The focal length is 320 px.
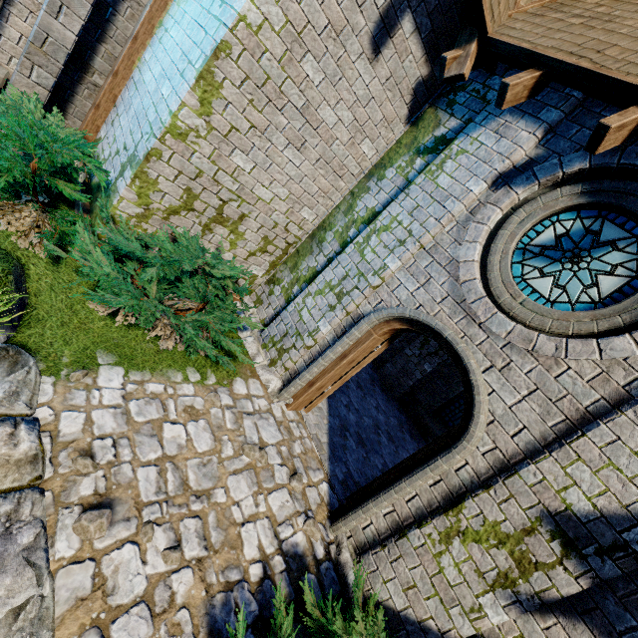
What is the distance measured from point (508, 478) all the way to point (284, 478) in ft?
9.00

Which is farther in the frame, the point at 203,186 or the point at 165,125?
the point at 203,186

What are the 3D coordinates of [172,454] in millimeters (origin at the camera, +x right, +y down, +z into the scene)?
(-1705, 1577, 3725)

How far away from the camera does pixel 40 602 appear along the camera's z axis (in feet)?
7.74

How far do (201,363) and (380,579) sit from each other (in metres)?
3.69

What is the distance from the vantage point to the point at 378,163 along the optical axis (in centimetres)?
572

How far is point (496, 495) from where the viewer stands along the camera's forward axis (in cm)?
338

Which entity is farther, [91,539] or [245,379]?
[245,379]

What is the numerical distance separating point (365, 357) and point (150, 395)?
3.49 meters

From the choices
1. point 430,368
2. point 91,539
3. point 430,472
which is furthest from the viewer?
point 430,368

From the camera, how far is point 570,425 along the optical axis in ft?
10.7

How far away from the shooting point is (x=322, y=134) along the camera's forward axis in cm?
498

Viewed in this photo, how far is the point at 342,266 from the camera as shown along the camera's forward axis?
5.36m

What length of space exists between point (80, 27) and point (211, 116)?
290 cm

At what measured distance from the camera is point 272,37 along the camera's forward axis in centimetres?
384

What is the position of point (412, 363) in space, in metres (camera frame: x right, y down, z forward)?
(2.86, 1.36, 9.79)

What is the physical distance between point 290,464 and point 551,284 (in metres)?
4.20

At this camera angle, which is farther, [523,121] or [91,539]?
[523,121]

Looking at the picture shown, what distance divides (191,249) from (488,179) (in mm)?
4235

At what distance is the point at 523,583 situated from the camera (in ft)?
10.1

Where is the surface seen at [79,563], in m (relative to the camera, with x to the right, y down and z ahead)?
(-1.97, 2.01, 2.62)

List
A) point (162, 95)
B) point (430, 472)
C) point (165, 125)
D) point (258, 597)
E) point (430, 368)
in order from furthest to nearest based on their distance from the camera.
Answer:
1. point (430, 368)
2. point (162, 95)
3. point (165, 125)
4. point (430, 472)
5. point (258, 597)

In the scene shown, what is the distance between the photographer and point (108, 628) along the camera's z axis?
97.4 inches
